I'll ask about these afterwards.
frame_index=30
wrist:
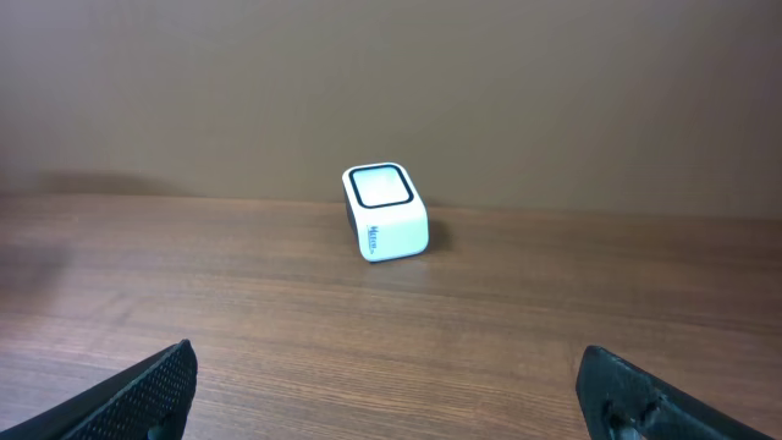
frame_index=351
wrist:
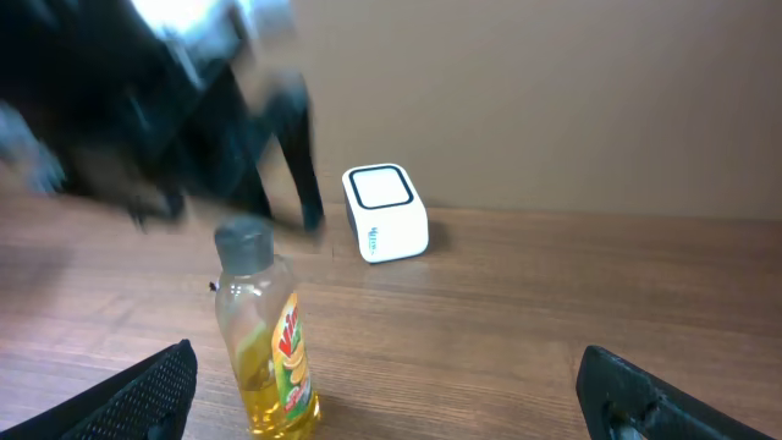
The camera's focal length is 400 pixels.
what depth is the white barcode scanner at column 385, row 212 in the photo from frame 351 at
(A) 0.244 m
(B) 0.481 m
B
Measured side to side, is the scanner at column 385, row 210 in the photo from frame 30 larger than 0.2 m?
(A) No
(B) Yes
A
